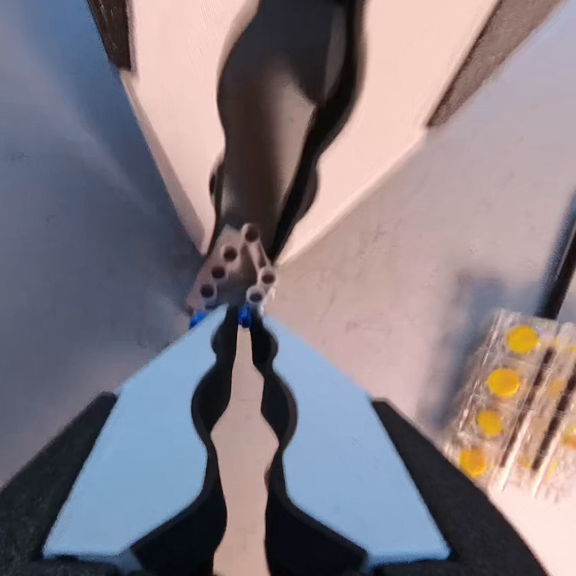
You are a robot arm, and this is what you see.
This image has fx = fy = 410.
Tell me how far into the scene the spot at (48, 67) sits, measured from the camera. The spot at (48, 67) appears at a camera distance of 14.6 centimeters.
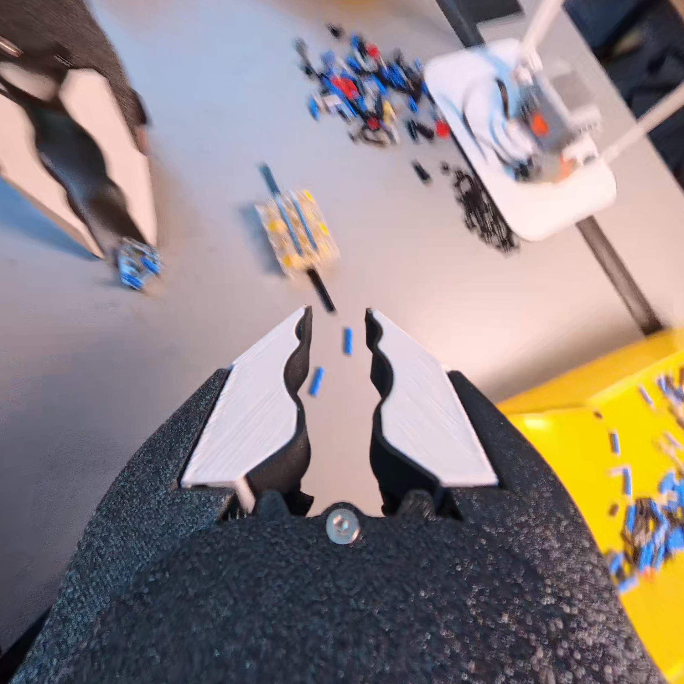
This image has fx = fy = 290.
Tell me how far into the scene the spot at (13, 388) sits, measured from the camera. The spot at (13, 388) appears at a camera distance of 20.1 centimeters.
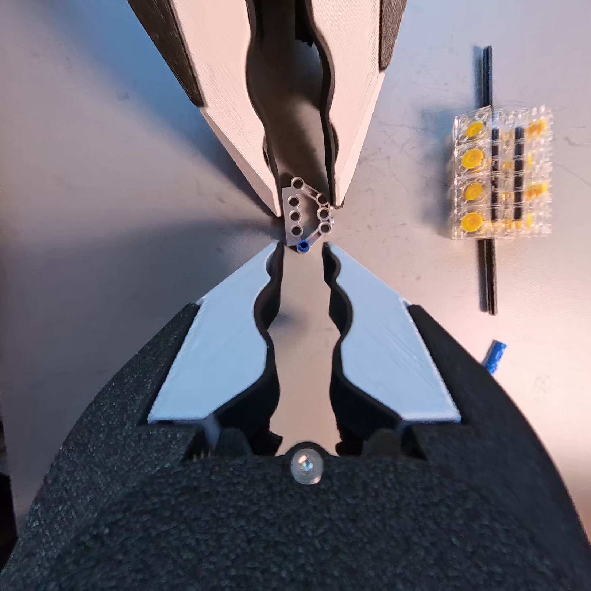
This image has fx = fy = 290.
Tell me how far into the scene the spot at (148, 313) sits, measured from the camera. The spot at (148, 313) appears at a camera distance of 17.5 centimeters.
